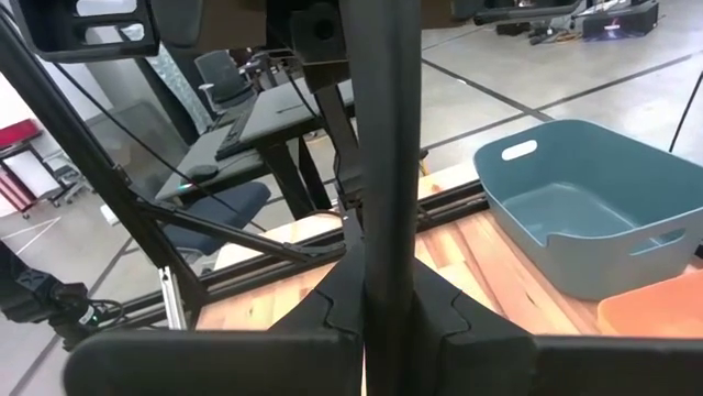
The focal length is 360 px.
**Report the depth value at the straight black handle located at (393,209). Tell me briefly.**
Close to 6.8 cm.

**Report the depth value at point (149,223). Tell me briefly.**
Close to 57.2 cm.

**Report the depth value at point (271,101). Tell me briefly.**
Close to 127.2 cm.

